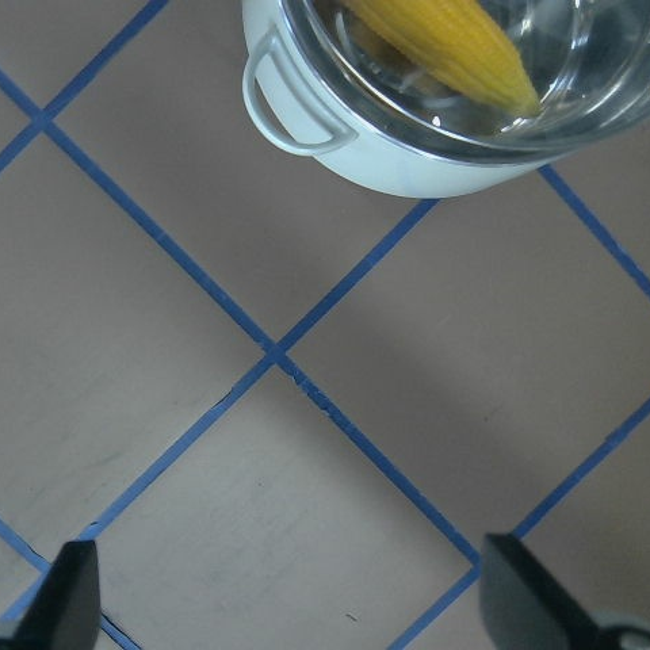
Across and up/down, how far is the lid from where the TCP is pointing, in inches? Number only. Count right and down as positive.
[+8.2, -8.0]

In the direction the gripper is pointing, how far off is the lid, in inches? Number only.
9.7

